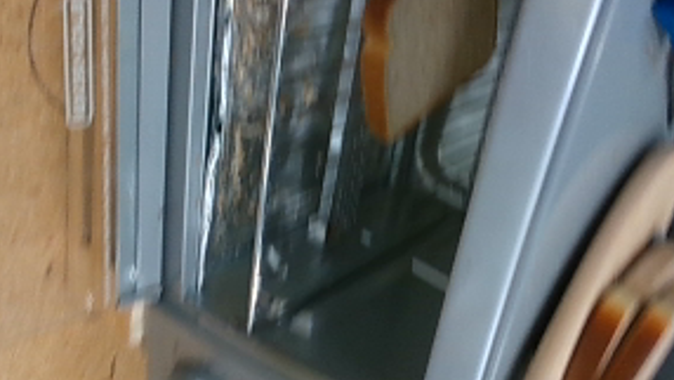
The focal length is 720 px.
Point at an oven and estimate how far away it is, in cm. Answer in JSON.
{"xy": [333, 282], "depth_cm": 41.9}
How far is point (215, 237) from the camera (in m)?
0.400
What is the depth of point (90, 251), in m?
0.408
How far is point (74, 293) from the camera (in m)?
0.442
